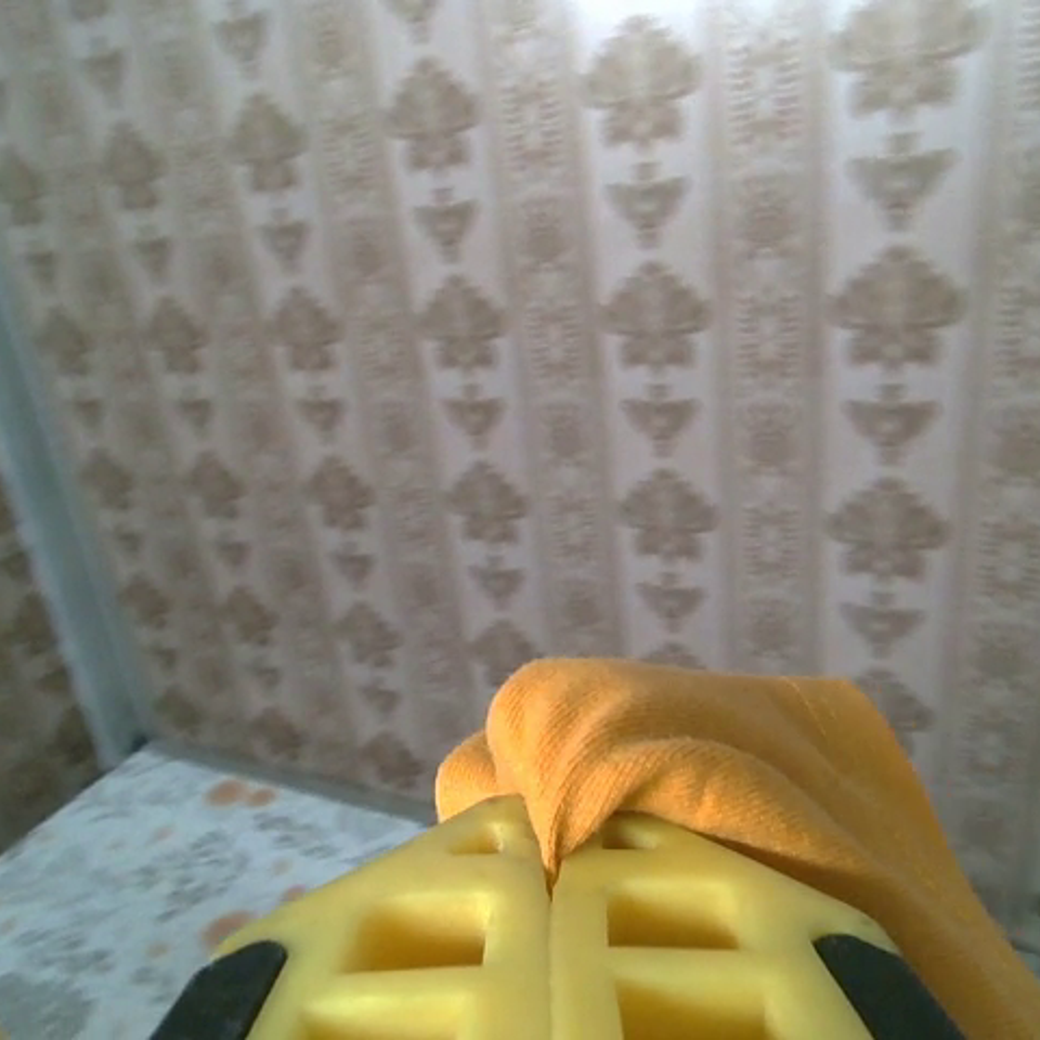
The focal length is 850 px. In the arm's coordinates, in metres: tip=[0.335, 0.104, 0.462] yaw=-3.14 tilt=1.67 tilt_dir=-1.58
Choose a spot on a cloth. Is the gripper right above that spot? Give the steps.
Cloth: at (657, 752)
Spot straight below the gripper: (547, 841)
Error right in the picture ≈ 0.012 m
Error up in the picture ≈ -0.005 m (as if seen from straight overhead; perspective puts the point's pixel above the landing spot)
Picture right, in the arm's axes = (cos(yaw), sin(yaw)) = (cos(-3.14), sin(-3.14)) = (-1.000, -0.002)
Picture up, in the arm's axes = (-sin(yaw), cos(yaw)) = (0.002, -1.000)
Move = error right × picture right + error up × picture up = 0.012 × (-1.000, -0.002) + (-0.005) × (0.002, -1.000) = (-0.012, 0.005) m
Target = tip + move = (0.335, 0.104) + (-0.012, 0.005) = (0.323, 0.109) m
Length of the move = √((-0.012)² + 0.005²) = 0.013 m
Lined up (within 0.02 m)? 0.013 < 0.02, so yes
